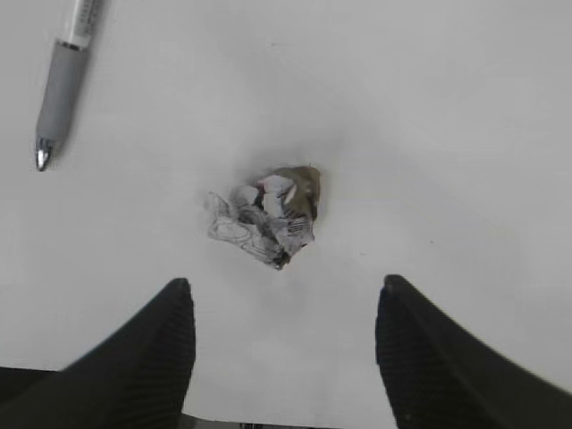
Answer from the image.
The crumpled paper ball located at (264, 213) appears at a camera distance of 18.3 cm.
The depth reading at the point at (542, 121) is 19.3 cm.
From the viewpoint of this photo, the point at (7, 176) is 19.8 cm away.
